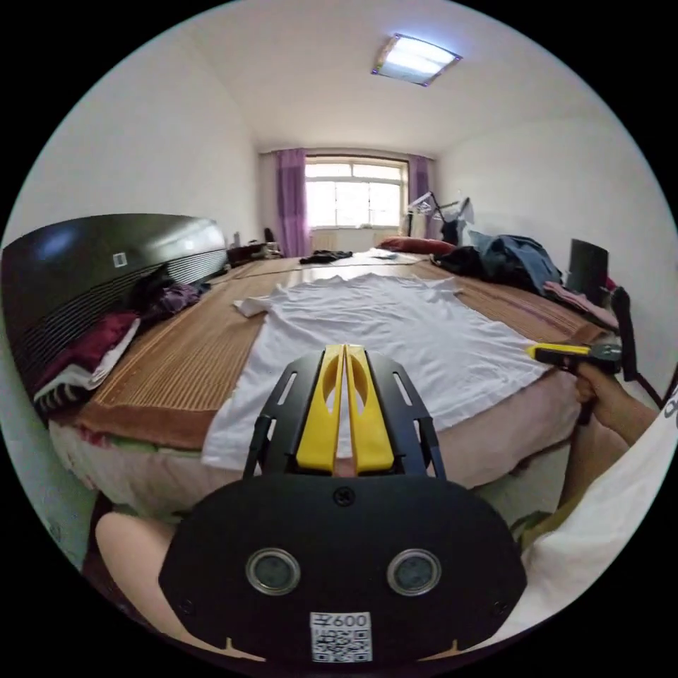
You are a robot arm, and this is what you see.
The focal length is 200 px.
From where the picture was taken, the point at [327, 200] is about 4102 mm away.
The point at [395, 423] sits 75 mm from the camera.
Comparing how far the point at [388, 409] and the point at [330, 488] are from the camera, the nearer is the point at [330, 488].
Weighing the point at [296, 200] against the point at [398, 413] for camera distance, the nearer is the point at [398, 413].
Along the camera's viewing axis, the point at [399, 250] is 2074 mm out.
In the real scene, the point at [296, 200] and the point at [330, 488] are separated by 5175 mm, point to point.
